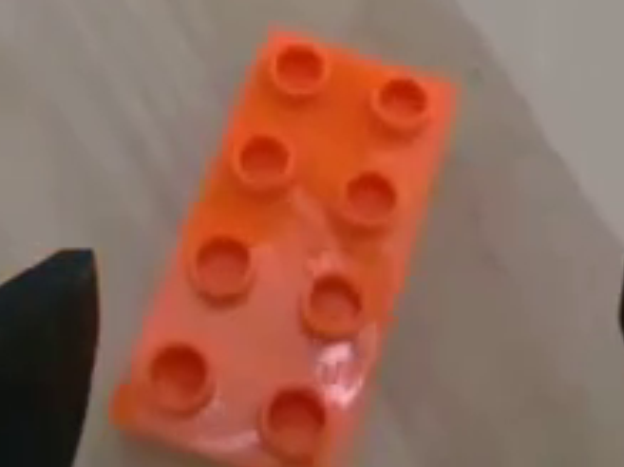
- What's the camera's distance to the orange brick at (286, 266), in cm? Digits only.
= 13.4
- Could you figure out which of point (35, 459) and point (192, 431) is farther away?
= point (192, 431)
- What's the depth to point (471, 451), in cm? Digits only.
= 14.2
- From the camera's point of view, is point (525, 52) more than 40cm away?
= No.
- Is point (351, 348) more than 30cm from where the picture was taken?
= No.
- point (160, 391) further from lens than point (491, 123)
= No.
